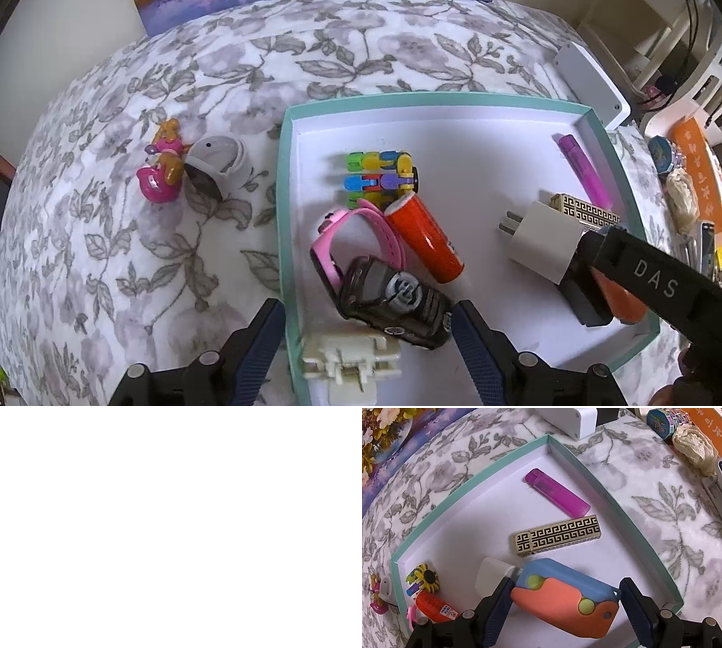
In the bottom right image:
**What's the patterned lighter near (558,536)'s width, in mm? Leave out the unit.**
22

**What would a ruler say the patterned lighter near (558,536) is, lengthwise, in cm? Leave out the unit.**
8.1

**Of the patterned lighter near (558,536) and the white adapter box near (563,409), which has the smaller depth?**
patterned lighter

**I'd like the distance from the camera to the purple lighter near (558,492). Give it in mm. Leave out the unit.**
171

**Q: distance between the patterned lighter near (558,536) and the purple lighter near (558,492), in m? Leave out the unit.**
0.048

